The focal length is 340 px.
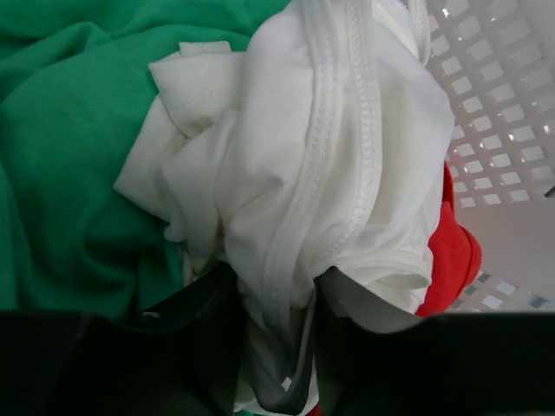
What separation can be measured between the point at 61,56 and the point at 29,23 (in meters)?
0.017

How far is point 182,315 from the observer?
0.075m

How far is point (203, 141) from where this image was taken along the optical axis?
0.358 ft

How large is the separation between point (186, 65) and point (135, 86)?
2.0 cm

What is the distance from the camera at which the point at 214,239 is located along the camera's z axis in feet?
0.364

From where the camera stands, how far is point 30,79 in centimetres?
11.1

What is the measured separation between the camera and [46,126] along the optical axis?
4.33 inches

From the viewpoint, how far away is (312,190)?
0.097 m

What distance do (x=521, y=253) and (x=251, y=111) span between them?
16.3cm

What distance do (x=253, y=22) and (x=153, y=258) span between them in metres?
0.101

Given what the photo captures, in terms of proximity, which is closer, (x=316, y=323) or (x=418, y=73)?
(x=316, y=323)

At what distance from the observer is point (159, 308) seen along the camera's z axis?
81mm

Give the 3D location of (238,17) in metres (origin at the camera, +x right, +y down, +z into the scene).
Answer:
(-0.016, -0.078, 0.135)

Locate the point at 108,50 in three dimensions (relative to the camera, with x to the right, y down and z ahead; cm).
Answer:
(-6.0, -5.8, 11.9)

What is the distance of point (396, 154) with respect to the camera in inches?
4.15

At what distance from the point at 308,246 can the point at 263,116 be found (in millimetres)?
39

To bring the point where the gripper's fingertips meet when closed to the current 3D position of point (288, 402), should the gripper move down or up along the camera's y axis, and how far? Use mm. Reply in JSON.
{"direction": "down", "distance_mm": 40}

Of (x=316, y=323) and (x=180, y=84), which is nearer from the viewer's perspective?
(x=316, y=323)

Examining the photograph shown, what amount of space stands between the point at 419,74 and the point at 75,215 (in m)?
0.124

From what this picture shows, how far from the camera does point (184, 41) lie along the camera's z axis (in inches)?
5.02

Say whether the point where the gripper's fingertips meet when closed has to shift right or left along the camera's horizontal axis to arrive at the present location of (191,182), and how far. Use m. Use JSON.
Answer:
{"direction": "left", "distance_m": 0.026}

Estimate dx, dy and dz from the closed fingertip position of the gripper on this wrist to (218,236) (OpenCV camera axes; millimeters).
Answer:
(-19, -10, -37)

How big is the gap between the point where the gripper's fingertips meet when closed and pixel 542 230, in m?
0.134

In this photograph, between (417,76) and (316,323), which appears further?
(417,76)

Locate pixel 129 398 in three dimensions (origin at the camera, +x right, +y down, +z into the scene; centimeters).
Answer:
(-1.7, 2.1, 3.9)
